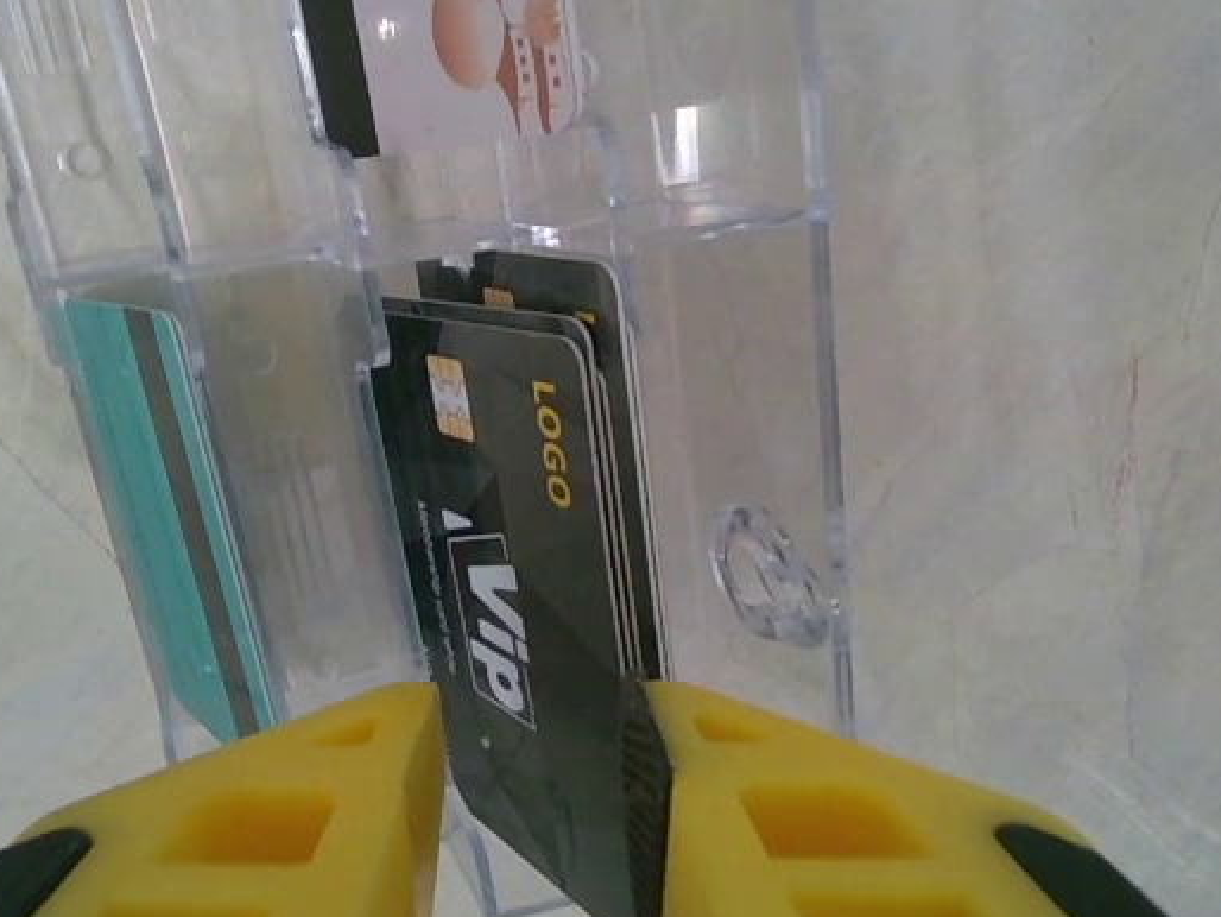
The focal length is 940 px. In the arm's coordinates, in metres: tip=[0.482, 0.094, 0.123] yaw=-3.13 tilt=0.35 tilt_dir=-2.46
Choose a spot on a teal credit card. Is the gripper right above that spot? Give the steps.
Teal credit card: at (146, 426)
Going straight down, the gripper lands at: (467, 588)
Offset right in the image ≈ -0.042 m
Offset up in the image ≈ 0.015 m
Image right, in the arm's axes = (cos(yaw), sin(yaw)) = (cos(-3.13), sin(-3.13)) = (-1.000, -0.012)
Image up, in the arm's axes = (-sin(yaw), cos(yaw)) = (0.012, -1.000)
Move = offset right × image right + offset up × image up = -0.042 × (-1.000, -0.012) + 0.015 × (0.012, -1.000) = (0.042, -0.014) m
Goal = tip + move = (0.482, 0.094) + (0.042, -0.014) = (0.524, 0.080) m
Distance to move = √(0.042² + (-0.014)²) = 0.044 m
Lined up (within 0.02 m)? 0.044 ≥ 0.02, so no
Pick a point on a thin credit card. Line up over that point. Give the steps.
Thin credit card: at (483, 402)
Going straight down, the gripper lands at: (467, 588)
Offset right in the image ≈ 0.002 m
Offset up in the image ≈ 0.026 m
Image right, in the arm's axes = (cos(yaw), sin(yaw)) = (cos(-3.13), sin(-3.13)) = (-1.000, -0.012)
Image up, in the arm's axes = (-sin(yaw), cos(yaw)) = (0.012, -1.000)
Move = offset right × image right + offset up × image up = 0.002 × (-1.000, -0.012) + 0.026 × (0.012, -1.000) = (-0.002, -0.026) m
Goal = tip + move = (0.482, 0.094) + (-0.002, -0.026) = (0.480, 0.068) m
Distance to move = √((-0.002)² + (-0.026)²) = 0.026 m
Lined up before moving (within 0.02 m)? 0.026 ≥ 0.02, so no
